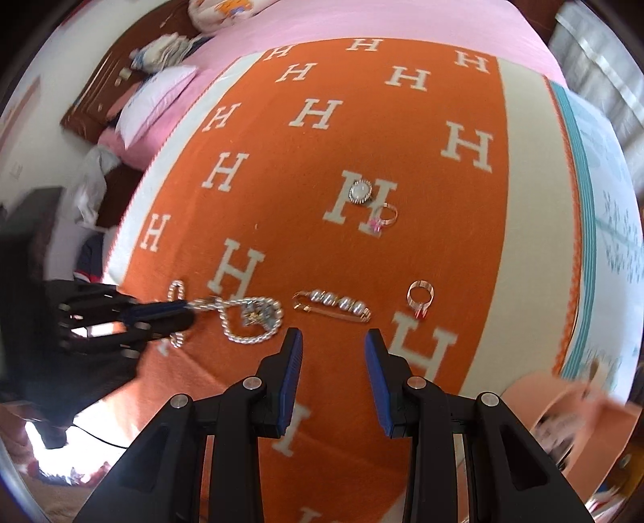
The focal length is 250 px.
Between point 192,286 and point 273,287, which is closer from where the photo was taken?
point 273,287

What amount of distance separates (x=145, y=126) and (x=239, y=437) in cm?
102.6

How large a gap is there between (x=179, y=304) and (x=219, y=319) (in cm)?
4.5

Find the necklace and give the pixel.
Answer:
(249, 336)

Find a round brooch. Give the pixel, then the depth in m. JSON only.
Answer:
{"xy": [360, 192], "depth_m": 0.176}

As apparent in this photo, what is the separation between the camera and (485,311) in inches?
5.38

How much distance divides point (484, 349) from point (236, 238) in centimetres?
20.5

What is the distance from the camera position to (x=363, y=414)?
14.2cm

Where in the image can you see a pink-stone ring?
[384,217]

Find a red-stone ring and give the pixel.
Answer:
[419, 296]

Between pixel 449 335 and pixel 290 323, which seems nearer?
pixel 449 335

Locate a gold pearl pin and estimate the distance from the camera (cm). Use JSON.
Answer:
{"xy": [334, 302], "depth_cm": 16.3}

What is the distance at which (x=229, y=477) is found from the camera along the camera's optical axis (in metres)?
0.040

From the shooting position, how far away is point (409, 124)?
181 millimetres

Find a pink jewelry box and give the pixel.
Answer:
[584,406]

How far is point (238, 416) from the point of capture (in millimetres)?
61

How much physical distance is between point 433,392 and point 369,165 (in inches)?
6.57

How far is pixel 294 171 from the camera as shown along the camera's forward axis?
19.6 centimetres

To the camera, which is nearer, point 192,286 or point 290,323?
point 290,323

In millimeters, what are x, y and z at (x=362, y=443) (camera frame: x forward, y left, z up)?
(137, -20, -111)

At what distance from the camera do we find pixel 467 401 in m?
0.070

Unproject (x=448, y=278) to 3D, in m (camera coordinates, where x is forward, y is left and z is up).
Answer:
(0.148, -0.075, -0.001)

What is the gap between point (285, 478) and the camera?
141 mm
